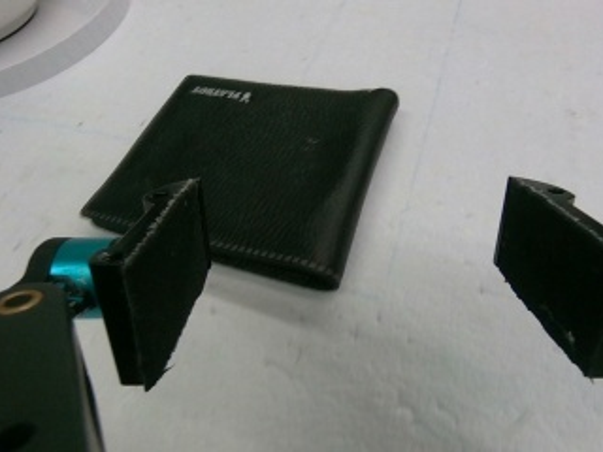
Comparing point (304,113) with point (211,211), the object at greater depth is point (304,113).
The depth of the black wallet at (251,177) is 6.6 in.
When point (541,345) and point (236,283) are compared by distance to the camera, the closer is point (541,345).
